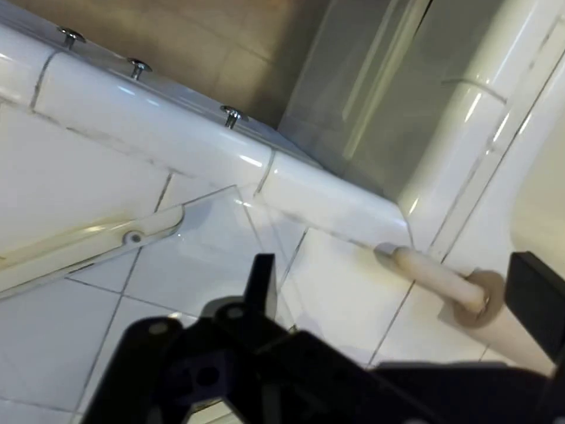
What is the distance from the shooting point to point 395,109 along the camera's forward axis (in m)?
0.47

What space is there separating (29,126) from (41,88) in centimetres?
2.7

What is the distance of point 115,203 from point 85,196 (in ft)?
0.06

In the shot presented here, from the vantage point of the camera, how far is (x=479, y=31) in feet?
1.15

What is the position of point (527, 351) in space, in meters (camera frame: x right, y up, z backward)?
(0.221, -0.126, -0.375)

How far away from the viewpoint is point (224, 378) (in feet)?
0.38

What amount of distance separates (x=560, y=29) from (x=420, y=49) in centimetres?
15.7

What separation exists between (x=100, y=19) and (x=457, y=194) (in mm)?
1051

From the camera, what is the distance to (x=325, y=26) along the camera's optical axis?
1.10 metres

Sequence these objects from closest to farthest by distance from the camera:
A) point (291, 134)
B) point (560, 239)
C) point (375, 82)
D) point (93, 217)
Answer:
1. point (93, 217)
2. point (375, 82)
3. point (560, 239)
4. point (291, 134)

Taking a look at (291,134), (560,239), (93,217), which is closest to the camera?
(93,217)

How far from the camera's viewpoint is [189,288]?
341 mm

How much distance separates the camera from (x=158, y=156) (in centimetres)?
31.0

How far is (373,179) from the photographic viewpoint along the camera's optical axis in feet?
1.44

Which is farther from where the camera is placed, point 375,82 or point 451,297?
point 375,82

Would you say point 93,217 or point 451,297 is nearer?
point 93,217

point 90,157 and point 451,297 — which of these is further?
point 451,297

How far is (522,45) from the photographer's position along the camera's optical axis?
1.080 ft

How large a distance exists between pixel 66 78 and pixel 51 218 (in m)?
0.10

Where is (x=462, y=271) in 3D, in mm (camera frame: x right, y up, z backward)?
(161, -54, -376)

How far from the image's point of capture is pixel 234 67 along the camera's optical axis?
1166 millimetres

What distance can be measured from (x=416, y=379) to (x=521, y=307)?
0.249ft

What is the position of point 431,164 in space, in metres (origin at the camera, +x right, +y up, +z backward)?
(0.124, 0.039, -0.351)
